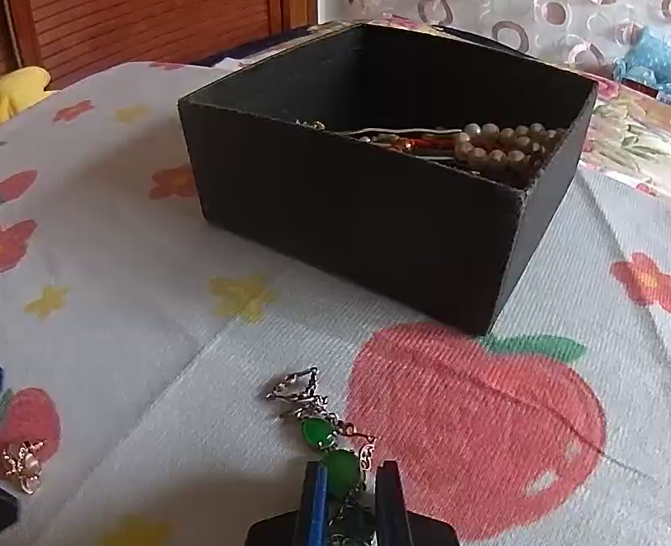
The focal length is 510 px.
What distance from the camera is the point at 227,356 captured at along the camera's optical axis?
0.526ft

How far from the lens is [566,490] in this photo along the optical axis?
12.1 centimetres

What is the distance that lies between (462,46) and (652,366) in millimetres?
169

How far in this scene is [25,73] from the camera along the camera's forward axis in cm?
55.5

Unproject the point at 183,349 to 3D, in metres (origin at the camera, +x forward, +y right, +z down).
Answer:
(0.163, -0.050, 0.024)

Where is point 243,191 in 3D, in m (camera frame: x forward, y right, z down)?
(0.187, -0.034, -0.031)

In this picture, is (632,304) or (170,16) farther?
(170,16)

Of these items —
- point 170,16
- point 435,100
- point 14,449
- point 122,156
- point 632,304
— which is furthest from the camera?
point 170,16

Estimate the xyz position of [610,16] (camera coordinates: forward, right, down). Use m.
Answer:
(1.556, 1.009, -1.018)

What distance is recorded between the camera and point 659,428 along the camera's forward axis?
0.13 meters

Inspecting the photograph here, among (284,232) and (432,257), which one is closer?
(432,257)

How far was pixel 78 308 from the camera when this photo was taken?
0.589 ft

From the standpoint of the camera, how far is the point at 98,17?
2.760 ft

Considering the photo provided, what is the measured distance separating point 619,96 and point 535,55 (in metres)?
0.86

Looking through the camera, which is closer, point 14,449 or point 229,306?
point 14,449

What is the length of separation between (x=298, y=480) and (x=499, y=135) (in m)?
0.15

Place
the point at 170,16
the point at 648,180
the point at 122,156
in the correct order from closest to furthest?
the point at 122,156 → the point at 648,180 → the point at 170,16

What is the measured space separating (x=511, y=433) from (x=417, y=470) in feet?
0.10

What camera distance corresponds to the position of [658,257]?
197mm

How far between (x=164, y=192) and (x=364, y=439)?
0.16m

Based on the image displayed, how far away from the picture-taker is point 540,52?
1.80m

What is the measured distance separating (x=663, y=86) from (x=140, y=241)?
1901mm

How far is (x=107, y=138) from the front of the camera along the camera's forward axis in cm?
29.4
